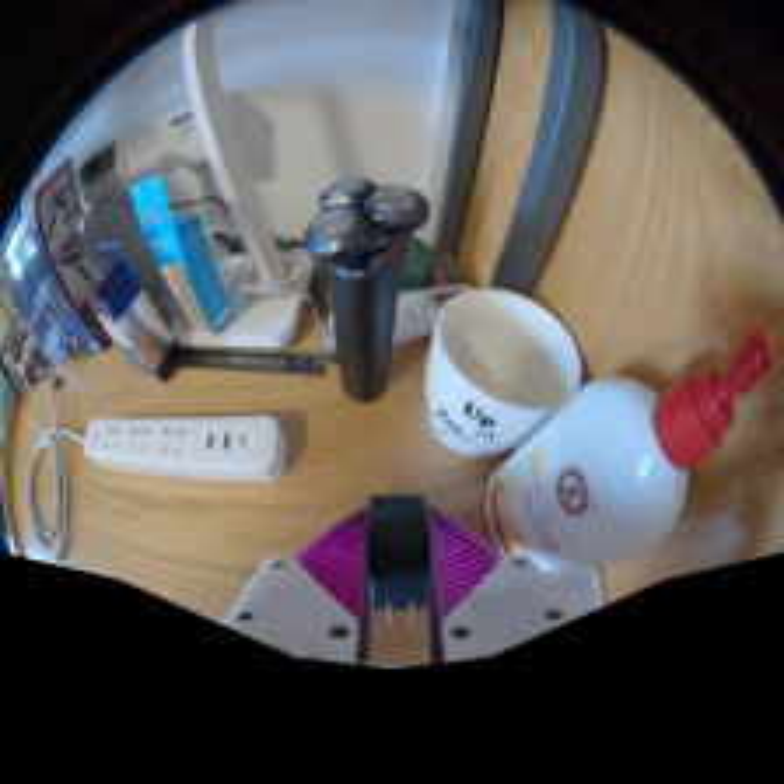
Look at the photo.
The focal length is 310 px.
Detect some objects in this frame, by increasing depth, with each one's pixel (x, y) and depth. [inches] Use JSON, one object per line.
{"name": "white pump bottle", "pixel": [603, 481], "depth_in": 3.5}
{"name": "black electric shaver", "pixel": [362, 232], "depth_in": 4.6}
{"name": "blue box", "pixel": [180, 250], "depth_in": 6.4}
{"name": "white power strip", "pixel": [246, 449], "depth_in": 7.4}
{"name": "white cup", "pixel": [498, 365], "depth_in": 7.9}
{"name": "white cable", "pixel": [260, 288], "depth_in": 10.0}
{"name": "black ruler", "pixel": [274, 362], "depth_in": 10.2}
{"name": "white power strip", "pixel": [418, 313], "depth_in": 10.4}

